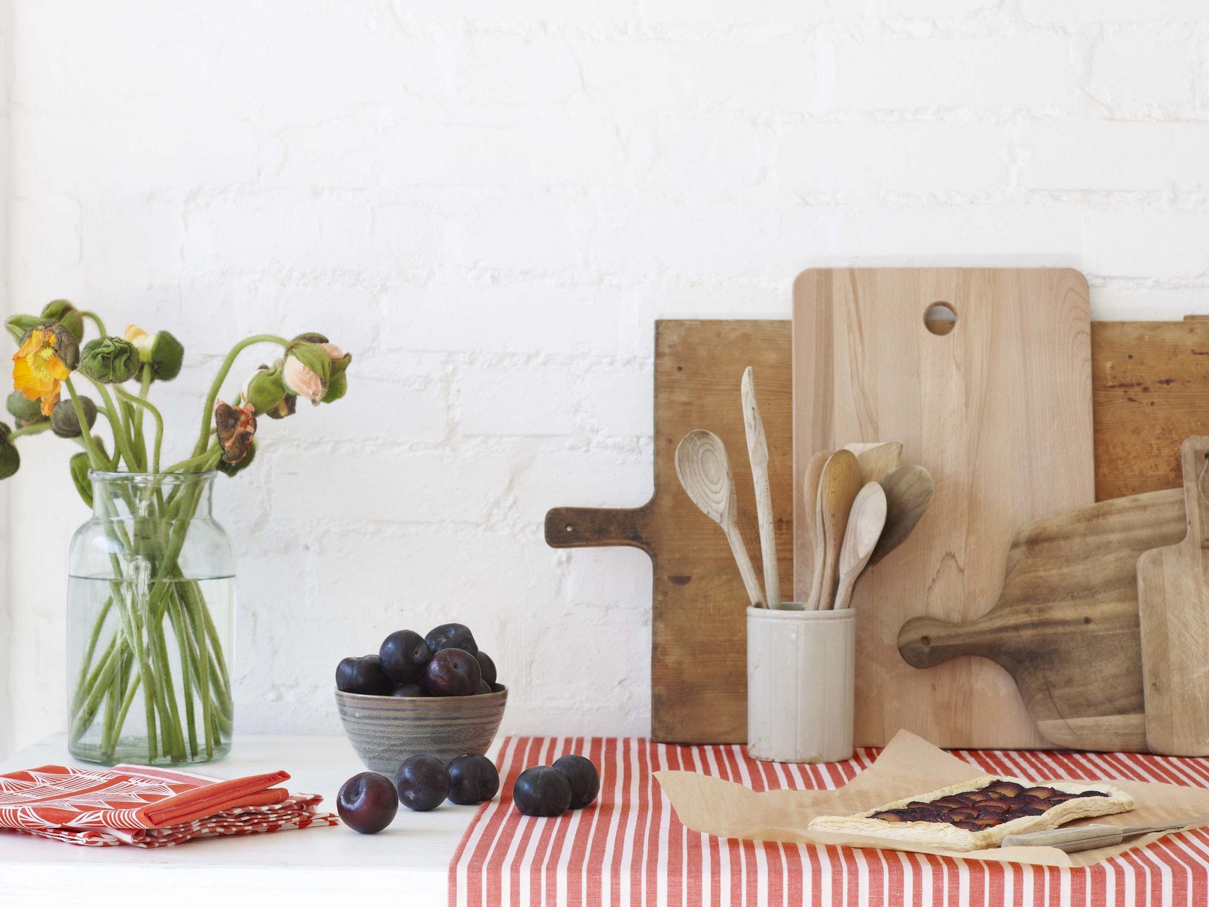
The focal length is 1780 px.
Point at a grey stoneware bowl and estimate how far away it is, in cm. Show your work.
Location: (418, 725)
Opposite edges: (344, 731), (503, 716)
Apparent size = sqrt((503 - 344)^2 + (731 - 716)^2) = 160 px
Physical size ≈ 13.0 cm
Distance = focal length * physical size / apparent size = 1780 * 13.0 / 160 = 144.6 cm
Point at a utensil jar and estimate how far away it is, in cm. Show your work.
Location: (800, 683)
Opposite edges: (799, 760), (800, 602)
Apparent size = sqrt((800 - 799)^2 + (760 - 602)^2) = 158 px
Physical size ≈ 14.0 cm
Distance = focal length * physical size / apparent size = 1780 * 14.0 / 158 = 157.7 cm
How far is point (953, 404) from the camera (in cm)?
168.8
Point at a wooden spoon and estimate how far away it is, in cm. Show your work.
Location: (761, 488)
Opposite edges: (747, 367), (776, 607)
Apparent size = sqrt((776 - 747)^2 + (607 - 367)^2) = 242 px
Physical size ≈ 21.6 cm
Distance = focal length * physical size / apparent size = 1780 * 21.6 / 242 = 158.9 cm
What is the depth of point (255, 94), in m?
1.757
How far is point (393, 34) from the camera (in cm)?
174.9
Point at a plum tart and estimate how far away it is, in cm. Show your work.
Location: (980, 811)
Opposite edges: (811, 828), (1130, 797)
Apparent size = sqrt((1130 - 811)^2 + (828 - 797)^2) = 321 px
Physical size ≈ 24.4 cm
Distance = focal length * physical size / apparent size = 1780 * 24.4 / 321 = 135.3 cm
